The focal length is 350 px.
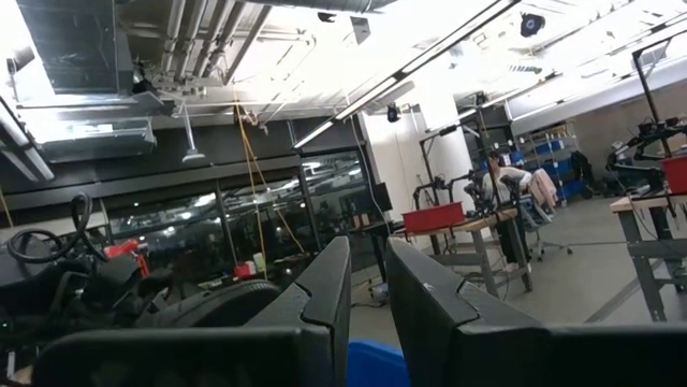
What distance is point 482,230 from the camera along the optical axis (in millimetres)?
3529

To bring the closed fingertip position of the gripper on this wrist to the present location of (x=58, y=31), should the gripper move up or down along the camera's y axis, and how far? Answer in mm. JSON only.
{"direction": "up", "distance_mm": 952}

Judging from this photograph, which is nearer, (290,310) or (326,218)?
(290,310)

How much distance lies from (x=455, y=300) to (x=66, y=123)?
14.353 feet

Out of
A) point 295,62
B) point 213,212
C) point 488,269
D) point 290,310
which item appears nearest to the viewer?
point 290,310

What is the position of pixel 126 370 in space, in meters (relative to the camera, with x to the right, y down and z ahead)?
(-0.022, 0.018, 0.035)

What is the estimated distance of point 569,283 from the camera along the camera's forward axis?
3338 millimetres

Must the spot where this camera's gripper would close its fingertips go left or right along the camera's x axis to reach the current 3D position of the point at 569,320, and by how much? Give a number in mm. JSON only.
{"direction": "right", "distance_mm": 1712}

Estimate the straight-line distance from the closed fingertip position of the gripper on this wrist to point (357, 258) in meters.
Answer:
5.584

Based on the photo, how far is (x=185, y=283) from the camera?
4.563m

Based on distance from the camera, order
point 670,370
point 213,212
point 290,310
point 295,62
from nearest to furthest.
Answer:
point 670,370 < point 290,310 < point 295,62 < point 213,212

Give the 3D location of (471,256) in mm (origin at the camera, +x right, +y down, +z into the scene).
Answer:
(1239, 628, 3336)

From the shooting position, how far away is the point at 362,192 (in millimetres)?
5673

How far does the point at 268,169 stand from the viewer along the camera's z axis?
5259 millimetres

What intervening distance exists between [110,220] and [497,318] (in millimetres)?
5318

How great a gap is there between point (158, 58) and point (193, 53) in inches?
12.59

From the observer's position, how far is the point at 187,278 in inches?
180.49

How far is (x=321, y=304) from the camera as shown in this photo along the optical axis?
6.5cm

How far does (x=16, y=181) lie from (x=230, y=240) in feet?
8.211

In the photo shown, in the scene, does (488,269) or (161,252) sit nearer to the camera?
(488,269)

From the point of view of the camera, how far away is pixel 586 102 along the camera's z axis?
5072mm

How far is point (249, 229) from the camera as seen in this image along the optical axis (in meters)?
4.975

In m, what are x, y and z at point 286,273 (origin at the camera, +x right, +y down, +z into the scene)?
(-0.764, 1.142, 4.827)

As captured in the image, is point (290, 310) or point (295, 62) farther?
point (295, 62)

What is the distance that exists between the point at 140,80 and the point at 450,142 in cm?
356.8

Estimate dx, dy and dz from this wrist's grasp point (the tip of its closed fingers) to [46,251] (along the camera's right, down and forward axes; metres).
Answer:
(-0.339, 0.049, 0.278)

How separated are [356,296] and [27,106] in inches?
159.66
